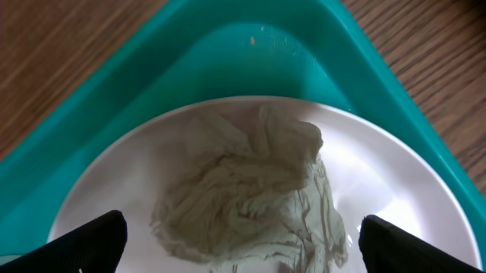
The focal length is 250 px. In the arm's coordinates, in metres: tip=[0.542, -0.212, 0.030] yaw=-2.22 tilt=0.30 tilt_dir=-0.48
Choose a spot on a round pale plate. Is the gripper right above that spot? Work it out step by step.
Round pale plate: at (387, 185)
Spot straight below the gripper: (243, 206)
Error right in the image ≈ 0.063 m
Error up in the image ≈ 0.011 m
Image right, in the arm's axes = (cos(yaw), sin(yaw)) = (cos(-2.22), sin(-2.22)) = (-0.605, -0.797)
Image up, in the arm's axes = (-sin(yaw), cos(yaw)) = (0.797, -0.605)
Move = error right * image right + error up * image up = 0.063 * (-0.605, -0.797) + 0.011 * (0.797, -0.605) = (-0.029, -0.057) m
Target = tip + move = (0.542, -0.212) + (-0.029, -0.057) = (0.513, -0.269) m
Length of the move = sqrt((-0.029)^2 + (-0.057)^2) = 0.064 m
Lined up (within 0.02 m)? 0.064 >= 0.02, so no
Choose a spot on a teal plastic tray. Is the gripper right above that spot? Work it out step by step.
Teal plastic tray: at (216, 48)
Spot straight below the gripper: (243, 206)
Error right in the image ≈ -0.013 m
Error up in the image ≈ 0.070 m
Image right, in the arm's axes = (cos(yaw), sin(yaw)) = (cos(-2.22), sin(-2.22)) = (-0.605, -0.797)
Image up, in the arm's axes = (-sin(yaw), cos(yaw)) = (0.797, -0.605)
Move = error right * image right + error up * image up = -0.013 * (-0.605, -0.797) + 0.070 * (0.797, -0.605) = (0.064, -0.032) m
Target = tip + move = (0.542, -0.212) + (0.064, -0.032) = (0.606, -0.244) m
Length of the move = sqrt(0.064^2 + (-0.032)^2) = 0.072 m
Lined up (within 0.02 m)? 0.072 >= 0.02, so no
